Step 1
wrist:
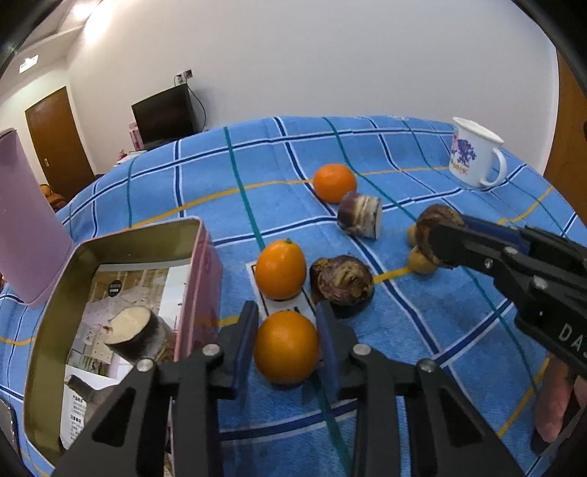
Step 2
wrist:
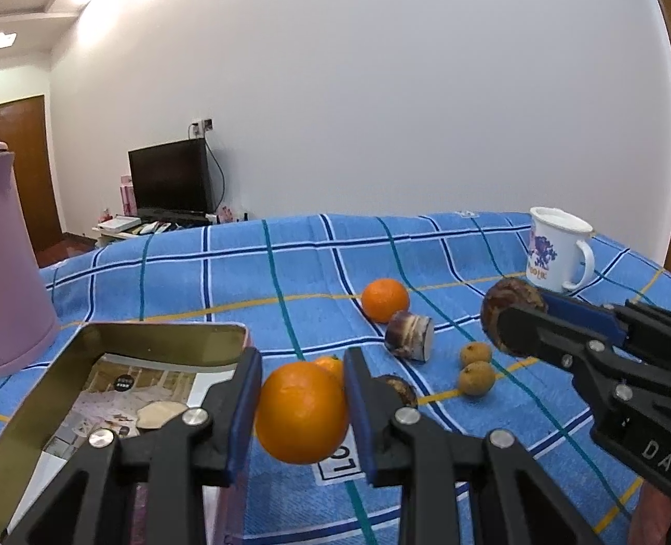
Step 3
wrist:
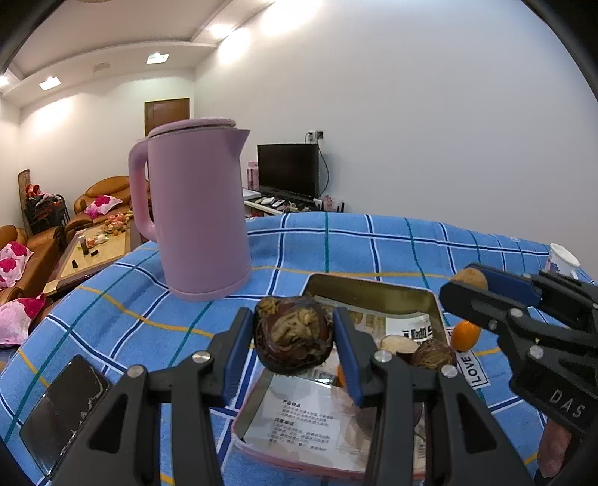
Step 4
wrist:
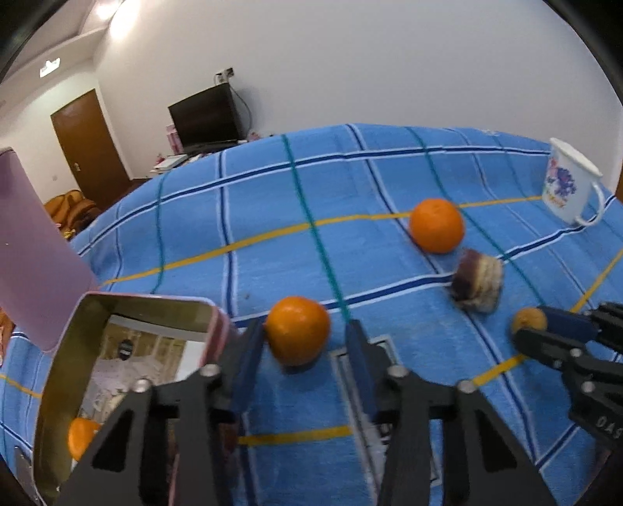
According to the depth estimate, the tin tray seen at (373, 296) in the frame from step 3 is 25 cm from the camera.
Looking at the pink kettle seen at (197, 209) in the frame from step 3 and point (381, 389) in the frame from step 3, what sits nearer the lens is point (381, 389) in the frame from step 3.
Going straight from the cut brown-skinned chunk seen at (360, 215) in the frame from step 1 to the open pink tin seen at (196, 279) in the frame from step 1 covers 13 cm.
